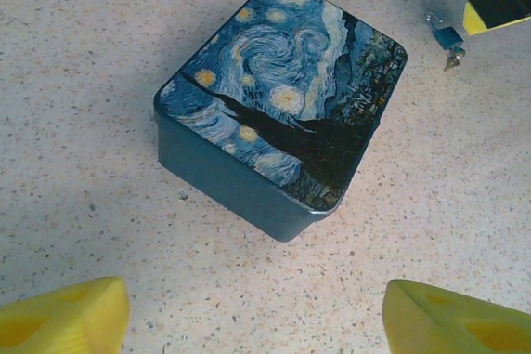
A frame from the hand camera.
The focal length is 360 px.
need to line the fingers up with the padlock at column 446, row 34, which way, left or right?
right
How far does the painted box at column 282, row 112 sit from the gripper fingertips (metres)? Number only.
0.156
would 0.6 metres of forward travel leave the gripper short of the padlock at column 446, row 34
(Y/N)
N
